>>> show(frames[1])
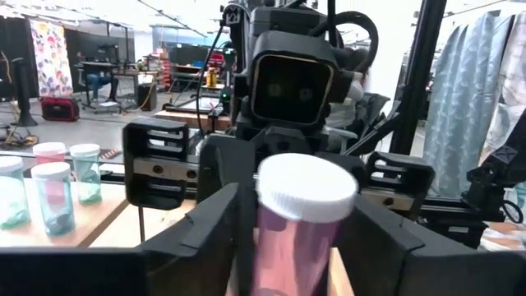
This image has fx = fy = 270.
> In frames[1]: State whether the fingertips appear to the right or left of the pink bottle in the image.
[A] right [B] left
[A]
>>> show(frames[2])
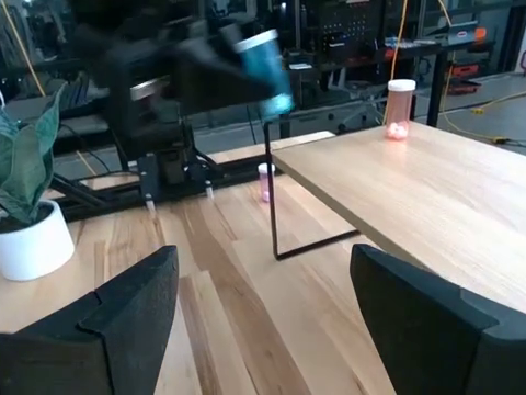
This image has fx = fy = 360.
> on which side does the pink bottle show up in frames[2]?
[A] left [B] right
[B]
